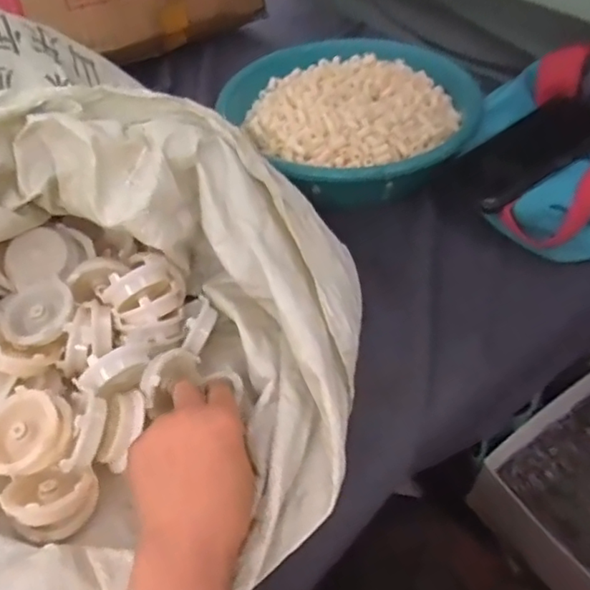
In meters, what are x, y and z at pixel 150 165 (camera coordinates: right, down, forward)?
(-0.107, -0.096, 0.421)

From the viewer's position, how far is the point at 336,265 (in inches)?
17.28

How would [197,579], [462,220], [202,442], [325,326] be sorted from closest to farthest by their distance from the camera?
[197,579]
[202,442]
[325,326]
[462,220]

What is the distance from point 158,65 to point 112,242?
0.385m

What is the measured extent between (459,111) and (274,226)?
0.286m

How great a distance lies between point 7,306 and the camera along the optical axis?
44.6 centimetres

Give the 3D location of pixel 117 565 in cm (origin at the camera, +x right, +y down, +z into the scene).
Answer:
(-10.9, 16.6, 34.7)

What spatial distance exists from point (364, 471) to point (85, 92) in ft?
1.168

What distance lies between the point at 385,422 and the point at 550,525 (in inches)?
16.21

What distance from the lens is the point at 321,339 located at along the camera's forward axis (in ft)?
1.298

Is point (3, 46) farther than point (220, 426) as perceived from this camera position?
Yes

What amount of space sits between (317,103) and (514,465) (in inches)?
20.43

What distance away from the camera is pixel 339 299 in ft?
1.386

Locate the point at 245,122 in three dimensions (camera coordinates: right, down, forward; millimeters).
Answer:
(-54, -185, 613)

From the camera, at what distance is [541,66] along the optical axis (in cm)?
60.5

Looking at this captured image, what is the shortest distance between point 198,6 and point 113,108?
0.391 m

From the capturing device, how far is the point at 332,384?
1.260 feet

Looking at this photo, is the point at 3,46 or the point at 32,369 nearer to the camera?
the point at 32,369

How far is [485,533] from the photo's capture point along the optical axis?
77.4 centimetres

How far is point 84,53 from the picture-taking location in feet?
1.907

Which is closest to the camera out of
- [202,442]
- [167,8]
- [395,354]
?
[202,442]

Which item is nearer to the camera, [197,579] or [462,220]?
[197,579]

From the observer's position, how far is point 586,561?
0.682 metres
